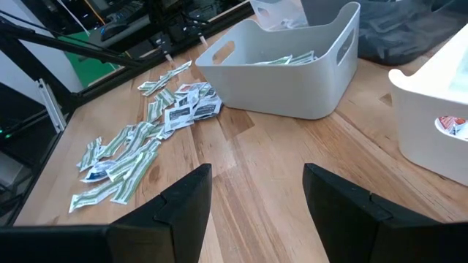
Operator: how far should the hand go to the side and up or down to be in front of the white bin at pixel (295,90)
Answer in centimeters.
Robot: 5.2 cm right and 0.8 cm up
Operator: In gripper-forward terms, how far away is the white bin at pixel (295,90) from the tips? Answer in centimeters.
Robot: ~16.2 cm
